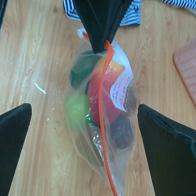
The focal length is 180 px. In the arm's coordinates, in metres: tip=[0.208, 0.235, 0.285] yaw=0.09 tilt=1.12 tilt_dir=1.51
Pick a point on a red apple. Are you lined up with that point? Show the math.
Red apple: pixel (104, 88)
Going straight down, the gripper lands at: (51, 119)
Offset right in the picture ~ 0.047 m
Offset up in the picture ~ 0.034 m
Picture right, in the arm's axes = (cos(yaw), sin(yaw)) = (cos(0.09), sin(0.09)) = (0.996, 0.090)
Picture up, in the arm's axes = (-sin(yaw), cos(yaw)) = (-0.090, 0.996)
Move = offset right * picture right + offset up * picture up = 0.047 * (0.996, 0.090) + 0.034 * (-0.090, 0.996) = (0.044, 0.038) m
Goal = tip + move = (0.208, 0.235) + (0.044, 0.038) = (0.252, 0.273) m
Length of the move = sqrt(0.044**2 + 0.038**2) = 0.058 m
Lined up (within 0.02 m)? 0.058 >= 0.02, so no
